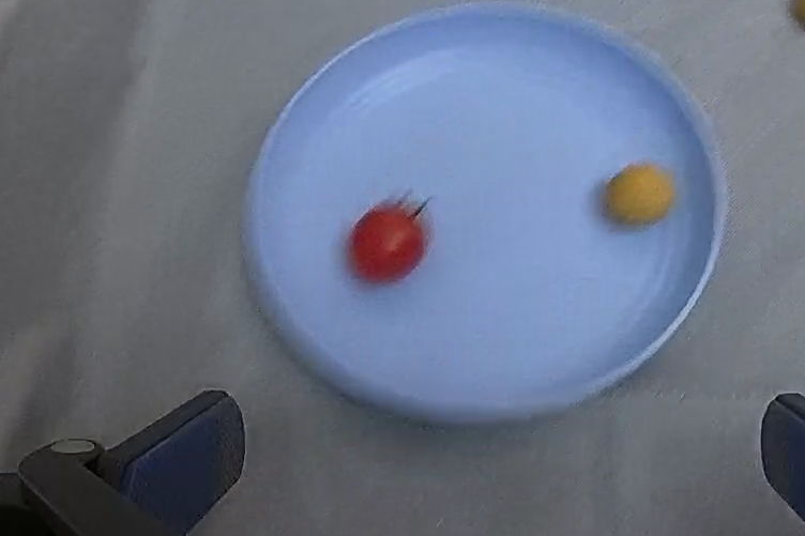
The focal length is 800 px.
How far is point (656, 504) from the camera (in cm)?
27.9
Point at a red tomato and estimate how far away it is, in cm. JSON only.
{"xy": [384, 243], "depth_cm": 31.2}
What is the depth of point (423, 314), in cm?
31.7
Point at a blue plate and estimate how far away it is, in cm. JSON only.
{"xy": [489, 93], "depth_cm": 36.6}
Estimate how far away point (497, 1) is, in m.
0.409
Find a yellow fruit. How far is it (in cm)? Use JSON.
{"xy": [639, 195], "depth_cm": 32.1}
